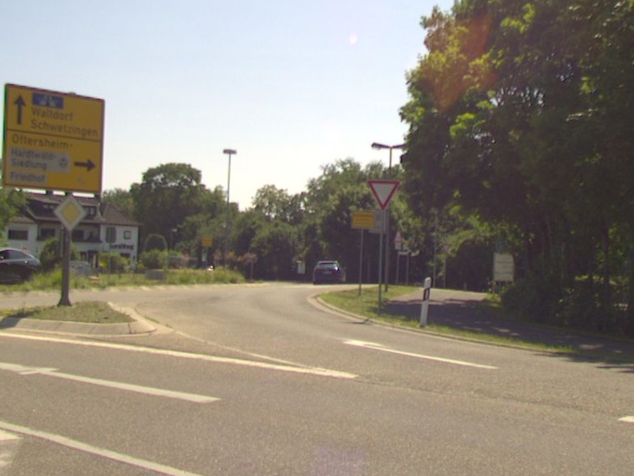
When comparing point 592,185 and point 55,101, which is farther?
point 592,185

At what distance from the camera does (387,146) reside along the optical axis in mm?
38170

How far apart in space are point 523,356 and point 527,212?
19860mm

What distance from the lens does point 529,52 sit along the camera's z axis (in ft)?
72.0

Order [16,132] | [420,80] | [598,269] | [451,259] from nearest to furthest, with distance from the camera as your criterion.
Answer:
[16,132], [598,269], [420,80], [451,259]

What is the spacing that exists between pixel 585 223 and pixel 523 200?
469 centimetres

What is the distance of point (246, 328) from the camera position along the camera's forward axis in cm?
1526

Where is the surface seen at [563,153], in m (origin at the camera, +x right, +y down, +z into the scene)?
(5.48, -1.82, 19.42)

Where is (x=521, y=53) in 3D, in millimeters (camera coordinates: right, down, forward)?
(5481, -4803, 23337)

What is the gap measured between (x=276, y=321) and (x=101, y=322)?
167 inches

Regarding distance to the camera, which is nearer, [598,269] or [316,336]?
[316,336]

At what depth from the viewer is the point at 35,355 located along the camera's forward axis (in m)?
11.2

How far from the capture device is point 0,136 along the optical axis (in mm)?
16663

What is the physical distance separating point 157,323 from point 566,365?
7192mm

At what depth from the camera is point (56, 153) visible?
17.6 meters

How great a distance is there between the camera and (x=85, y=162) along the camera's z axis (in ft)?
59.6

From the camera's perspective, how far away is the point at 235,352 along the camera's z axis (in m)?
11.3

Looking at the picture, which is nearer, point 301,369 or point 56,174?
point 301,369

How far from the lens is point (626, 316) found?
21.6m

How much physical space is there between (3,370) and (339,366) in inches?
152

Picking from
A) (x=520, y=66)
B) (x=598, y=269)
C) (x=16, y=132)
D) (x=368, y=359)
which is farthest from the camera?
(x=598, y=269)

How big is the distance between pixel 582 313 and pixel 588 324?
1.07 ft

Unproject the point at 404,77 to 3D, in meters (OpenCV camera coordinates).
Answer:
(3.13, -5.56, 30.93)
